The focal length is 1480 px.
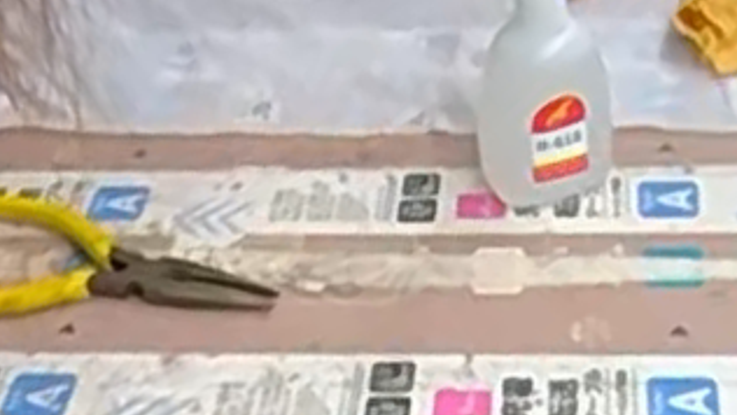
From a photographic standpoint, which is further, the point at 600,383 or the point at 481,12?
the point at 481,12

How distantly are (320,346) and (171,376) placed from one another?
4.6 centimetres

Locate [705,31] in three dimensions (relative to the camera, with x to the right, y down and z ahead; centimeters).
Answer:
(12.9, -6.7, 56.1)

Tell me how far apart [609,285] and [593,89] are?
69 millimetres

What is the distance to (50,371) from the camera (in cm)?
45.9

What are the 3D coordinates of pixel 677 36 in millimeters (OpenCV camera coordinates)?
(120, -67, 570)

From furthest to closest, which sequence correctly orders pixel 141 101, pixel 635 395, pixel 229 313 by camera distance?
1. pixel 141 101
2. pixel 229 313
3. pixel 635 395

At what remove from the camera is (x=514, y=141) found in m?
0.491

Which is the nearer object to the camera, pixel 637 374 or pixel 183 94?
pixel 637 374

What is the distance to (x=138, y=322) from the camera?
472mm

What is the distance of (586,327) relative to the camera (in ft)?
1.466

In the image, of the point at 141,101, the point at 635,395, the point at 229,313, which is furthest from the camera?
the point at 141,101

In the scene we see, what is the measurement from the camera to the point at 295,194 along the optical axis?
52.1 centimetres

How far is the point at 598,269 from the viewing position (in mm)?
469

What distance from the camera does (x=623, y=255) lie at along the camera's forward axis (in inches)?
18.69

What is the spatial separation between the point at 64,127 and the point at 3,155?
30mm

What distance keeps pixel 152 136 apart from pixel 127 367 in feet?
0.418

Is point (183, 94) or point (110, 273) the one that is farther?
point (183, 94)

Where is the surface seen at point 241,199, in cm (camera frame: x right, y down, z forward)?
(-4.5, -0.3, 51.9)

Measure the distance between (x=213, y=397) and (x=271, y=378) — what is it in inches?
0.72

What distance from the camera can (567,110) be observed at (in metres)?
0.486

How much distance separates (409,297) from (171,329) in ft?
0.249

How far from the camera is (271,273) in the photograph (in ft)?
1.598
